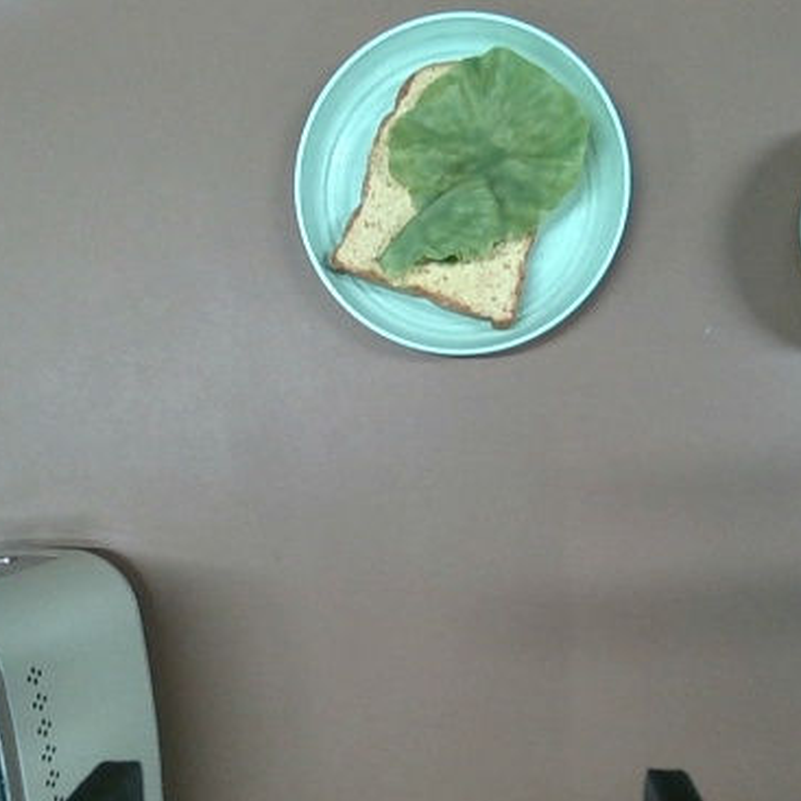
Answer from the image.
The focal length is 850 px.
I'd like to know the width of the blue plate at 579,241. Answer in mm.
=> That'd be about 199 mm.
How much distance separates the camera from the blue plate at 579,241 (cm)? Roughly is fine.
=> Around 51 cm.
